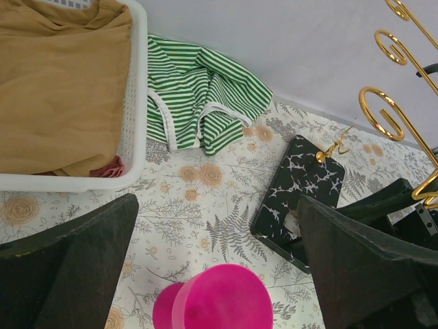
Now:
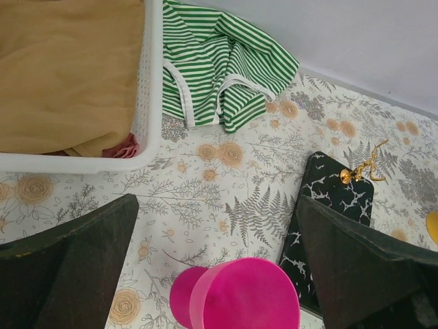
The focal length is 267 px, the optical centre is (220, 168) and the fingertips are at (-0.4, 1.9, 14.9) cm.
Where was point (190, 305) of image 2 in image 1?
[172, 318]
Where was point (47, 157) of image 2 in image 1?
[37, 177]
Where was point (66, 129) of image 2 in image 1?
[55, 151]
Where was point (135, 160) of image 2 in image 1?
[121, 179]
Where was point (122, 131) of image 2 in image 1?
[109, 153]
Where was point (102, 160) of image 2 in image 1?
[90, 180]
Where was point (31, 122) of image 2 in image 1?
[22, 145]
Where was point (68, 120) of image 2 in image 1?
[58, 144]
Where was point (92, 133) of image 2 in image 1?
[80, 155]
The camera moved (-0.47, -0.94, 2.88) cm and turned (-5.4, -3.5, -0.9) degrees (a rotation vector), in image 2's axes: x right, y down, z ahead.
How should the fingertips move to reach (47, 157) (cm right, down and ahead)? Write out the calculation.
Match in image 1: (37, 177)
Lens distortion: small
Corrected for the turn = (37, 177) rotated by (5.4, 3.5, 0.9) degrees = (60, 149)
Shift in x = 60 - 47 = 13 px
Pixels from centre = 60 - 220 = -160 px
Depth = (focal length * move right - pixels from centre * move ahead) / shift = (267 * (-0.47) - (-160) * 2.88) / 13 = (-125.49 - (-460.8)) / 13 = 335.31 / 13 = 25.8 cm
Right of the camera ≈ -17.0 cm
Down from the camera ≈ -1.0 cm
From the fingertips = (right, down, depth) - fingertips = (-17.0, -1.0, 25.8) - (-0.4, 1.9, 14.9) = (-16.6, -2.9, 10.9) cm
Between the fingers? no
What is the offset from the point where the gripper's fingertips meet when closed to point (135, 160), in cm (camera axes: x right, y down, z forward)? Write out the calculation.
Match in image 1: (121, 179)
Lens distortion: small
Corrected for the turn = (121, 179) rotated by (5.4, 3.5, 0.9) degrees = (139, 152)
Shift in y = 152 - 160 = -8 px, too small to triangulate
Depth ≈ 27.6 cm
Right of the camera = (x - centre x) * depth / focal length = (135 - 220) * 27.6 / 267 = -8.8 cm
Down from the camera = (y - centre y) * depth / focal length = (160 - 168) * 27.6 / 267 = -0.8 cm
From the fingertips = (right, down, depth) - fingertips = (-8.8, -0.8, 27.6) - (-0.4, 1.9, 14.9) = (-8.4, -2.7, 12.7) cm
Between the fingers? no
